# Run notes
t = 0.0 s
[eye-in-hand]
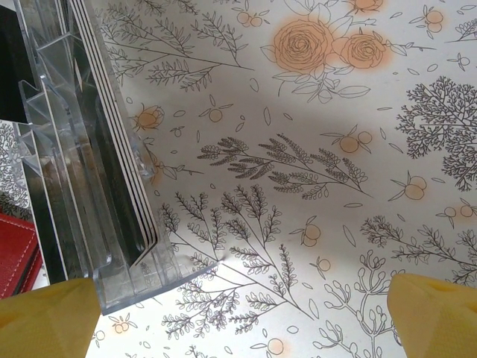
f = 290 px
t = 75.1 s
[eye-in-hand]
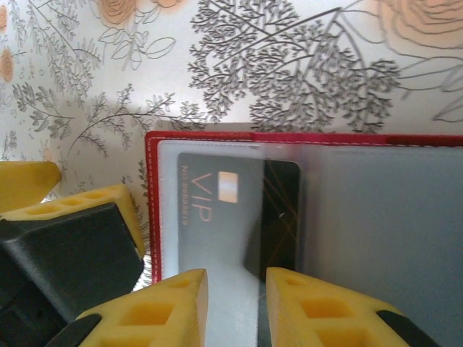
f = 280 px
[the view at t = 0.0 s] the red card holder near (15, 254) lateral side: left
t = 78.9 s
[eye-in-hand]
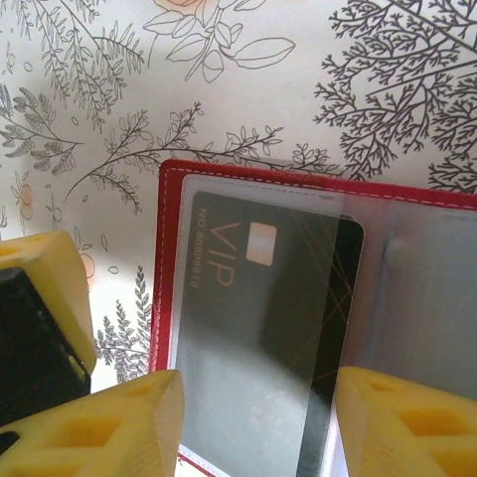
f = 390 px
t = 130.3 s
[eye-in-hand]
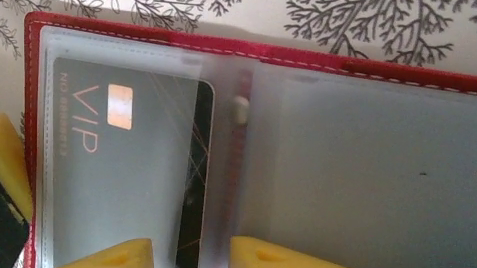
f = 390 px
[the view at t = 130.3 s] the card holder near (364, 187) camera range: 3.1 inches
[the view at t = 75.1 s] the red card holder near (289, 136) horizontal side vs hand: right
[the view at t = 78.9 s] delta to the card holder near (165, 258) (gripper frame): left: 1.3 inches, up: 0.3 inches, forward: 2.0 inches
